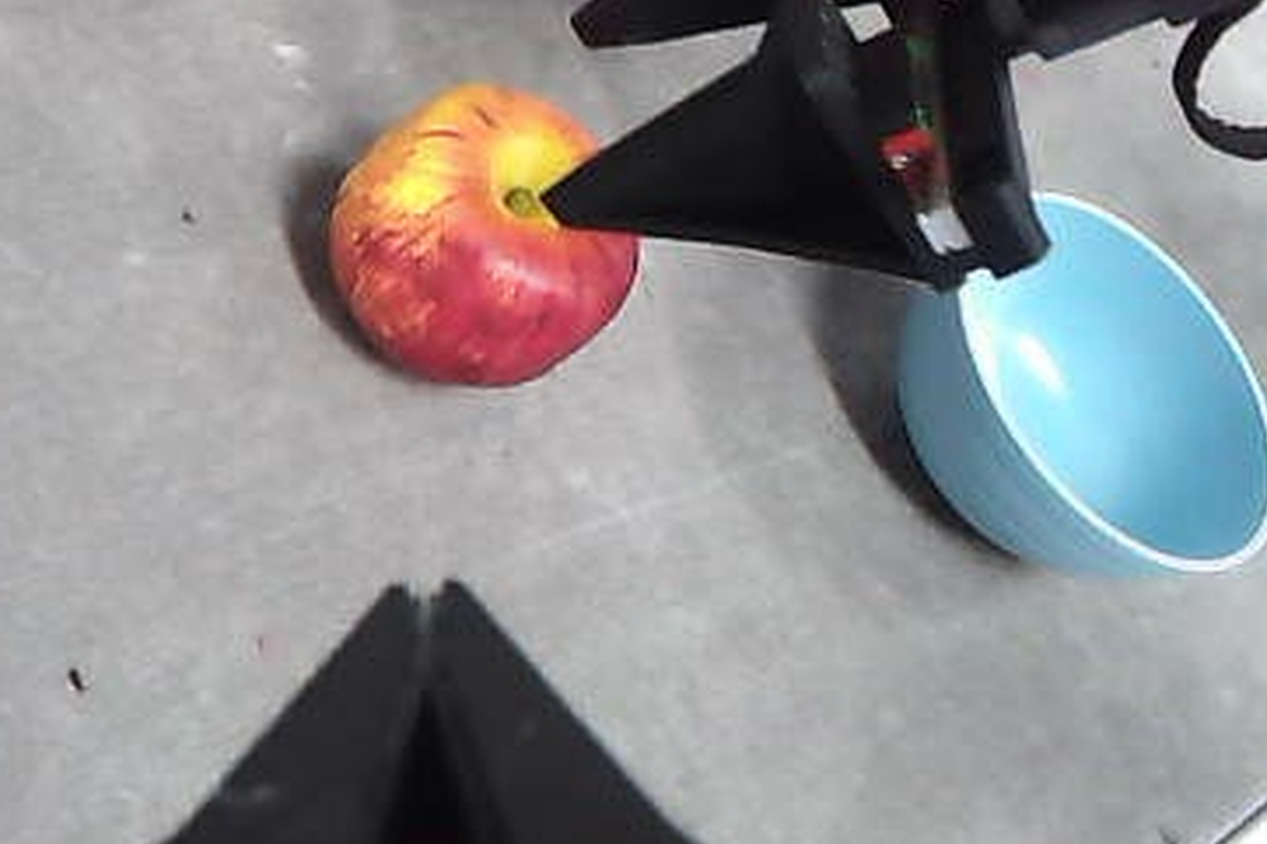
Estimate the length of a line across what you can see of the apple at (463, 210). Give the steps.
True size ≈ 7.2 cm
Edge pixels: (414, 112), (544, 372)
Size in the image = √((544 - 414)² + (372 - 112)²) = 291 px
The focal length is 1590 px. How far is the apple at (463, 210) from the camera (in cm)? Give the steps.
Depth = focal length · true size / size in the image = 1590 · 7.2 / 291 = 39.3 cm
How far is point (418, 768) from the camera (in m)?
0.105
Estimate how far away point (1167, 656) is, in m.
0.501
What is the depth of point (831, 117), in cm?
31.4
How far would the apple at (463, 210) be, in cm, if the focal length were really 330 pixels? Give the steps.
Depth = focal length · true size / size in the image = 330 · 7.2 / 291 = 8.2 cm
